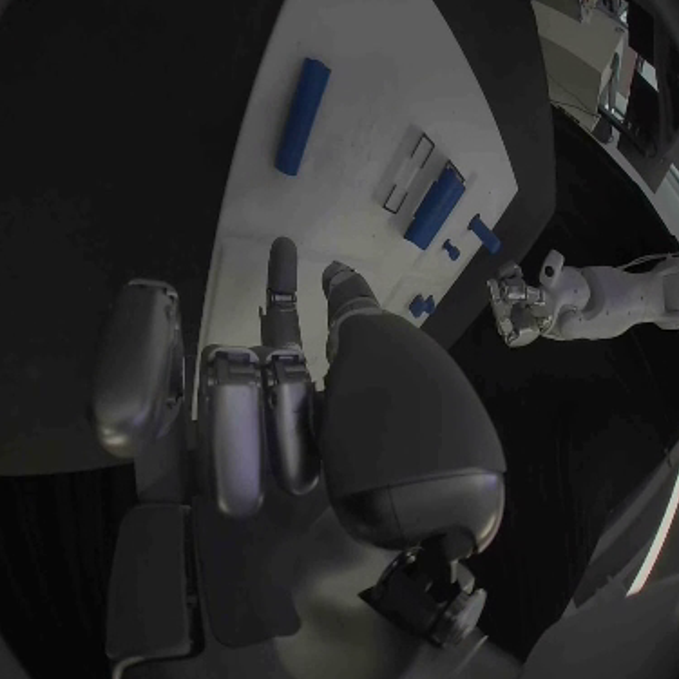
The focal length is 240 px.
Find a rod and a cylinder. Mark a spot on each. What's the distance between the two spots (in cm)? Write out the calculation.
Rod: at (301, 114), depth ≈ 10.6 cm
Cylinder: at (437, 201), depth ≈ 17.9 cm
Gap in the image plane ≈ 10.8 cm
Depth gap = 17.9 - 10.6 = 7.3 cm
Straight-line distance = √(gap in the image plane² + depth gap²) = √(10.8² + 7.3²) = 13.0 cm
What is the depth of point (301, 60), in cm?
9.9
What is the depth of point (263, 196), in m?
0.14
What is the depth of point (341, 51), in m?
0.10
